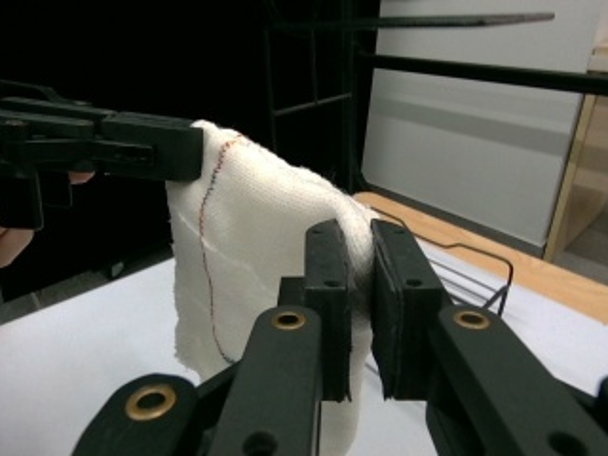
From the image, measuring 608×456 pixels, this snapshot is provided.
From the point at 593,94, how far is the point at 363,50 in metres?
0.748

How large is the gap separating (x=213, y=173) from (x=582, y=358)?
0.355m

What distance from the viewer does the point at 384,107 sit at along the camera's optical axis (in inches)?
69.30

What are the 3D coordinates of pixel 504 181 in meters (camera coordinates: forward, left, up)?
(1.459, -0.722, 0.168)

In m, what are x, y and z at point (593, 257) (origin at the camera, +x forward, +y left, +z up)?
(1.479, -1.070, -0.109)

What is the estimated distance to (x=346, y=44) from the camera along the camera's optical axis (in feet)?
4.424

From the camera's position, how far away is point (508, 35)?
1.264 meters

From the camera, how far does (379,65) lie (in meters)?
1.342

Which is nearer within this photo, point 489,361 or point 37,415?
point 489,361

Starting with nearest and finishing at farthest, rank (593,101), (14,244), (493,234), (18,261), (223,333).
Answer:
(223,333)
(14,244)
(593,101)
(18,261)
(493,234)

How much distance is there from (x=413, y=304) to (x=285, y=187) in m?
0.081

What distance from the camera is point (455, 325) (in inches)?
2.43

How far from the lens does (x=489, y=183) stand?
151.0 cm

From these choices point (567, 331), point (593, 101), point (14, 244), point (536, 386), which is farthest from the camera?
point (593, 101)

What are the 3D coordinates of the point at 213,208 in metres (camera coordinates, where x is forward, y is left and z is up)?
(0.175, 0.038, 0.008)

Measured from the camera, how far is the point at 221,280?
0.175m

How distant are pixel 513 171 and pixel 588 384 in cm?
125.3

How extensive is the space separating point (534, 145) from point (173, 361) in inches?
53.62

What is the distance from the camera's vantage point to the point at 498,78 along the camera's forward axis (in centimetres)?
105.3

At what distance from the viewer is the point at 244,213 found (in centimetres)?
16.1

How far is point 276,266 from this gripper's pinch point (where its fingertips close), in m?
0.046

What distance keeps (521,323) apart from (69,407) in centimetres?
40.7

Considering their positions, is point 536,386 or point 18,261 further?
point 18,261

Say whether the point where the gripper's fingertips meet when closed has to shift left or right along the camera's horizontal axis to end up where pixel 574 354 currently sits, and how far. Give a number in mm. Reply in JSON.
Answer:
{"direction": "right", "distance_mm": 225}

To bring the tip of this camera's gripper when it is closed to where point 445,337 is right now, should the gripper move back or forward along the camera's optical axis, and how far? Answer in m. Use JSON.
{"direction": "back", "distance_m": 0.051}

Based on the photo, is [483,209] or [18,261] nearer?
[18,261]

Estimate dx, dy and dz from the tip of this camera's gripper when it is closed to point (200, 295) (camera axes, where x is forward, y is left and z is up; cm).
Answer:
(7.0, 5.8, -2.3)
